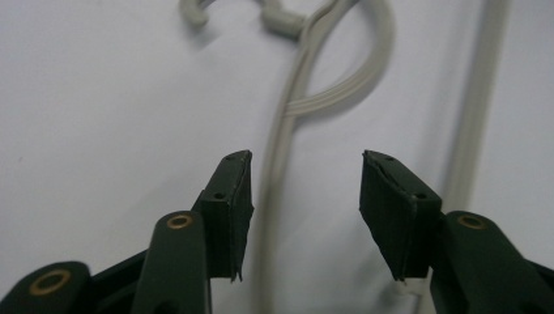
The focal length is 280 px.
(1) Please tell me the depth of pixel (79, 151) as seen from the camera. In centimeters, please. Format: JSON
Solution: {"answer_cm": 15}
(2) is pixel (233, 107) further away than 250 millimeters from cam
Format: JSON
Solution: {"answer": false}
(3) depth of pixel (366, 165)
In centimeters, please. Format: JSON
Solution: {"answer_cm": 10}
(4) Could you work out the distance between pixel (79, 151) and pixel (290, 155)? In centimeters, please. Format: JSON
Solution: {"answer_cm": 11}
